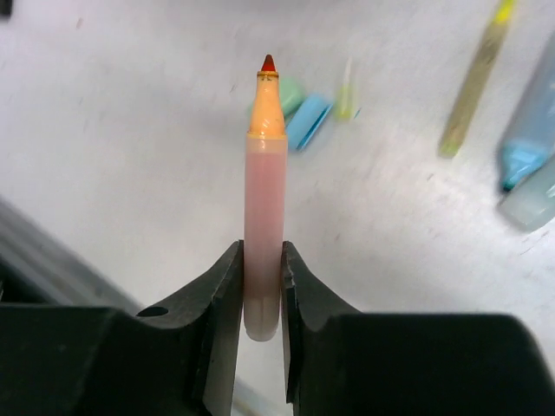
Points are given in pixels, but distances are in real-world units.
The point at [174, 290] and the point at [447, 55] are 0.269 meters apart.
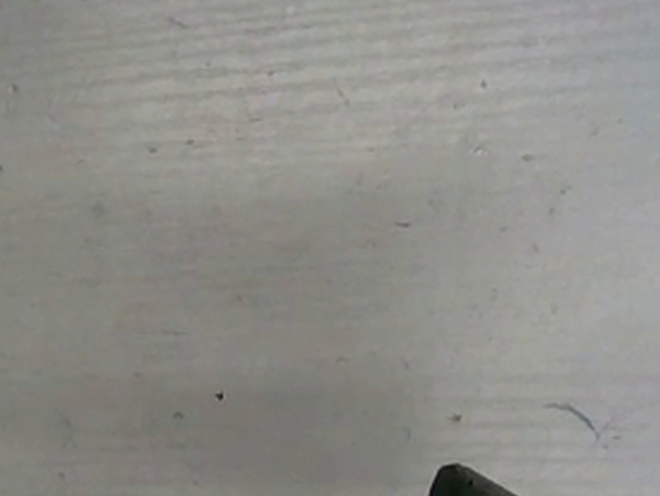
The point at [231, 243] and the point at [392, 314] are 0.039 meters apart.
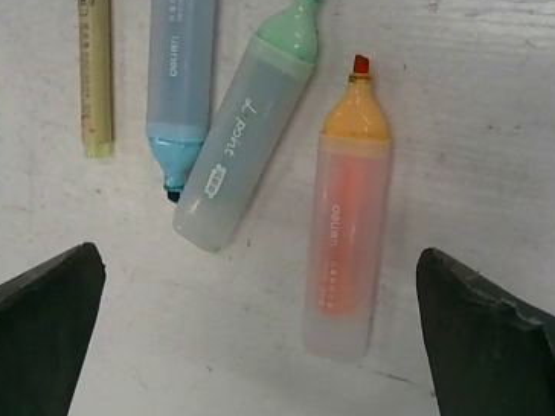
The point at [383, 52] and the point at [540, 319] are 0.117 meters apart.
